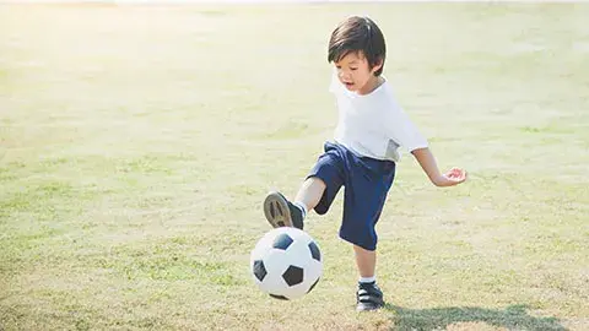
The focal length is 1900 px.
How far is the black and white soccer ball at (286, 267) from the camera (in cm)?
534.3
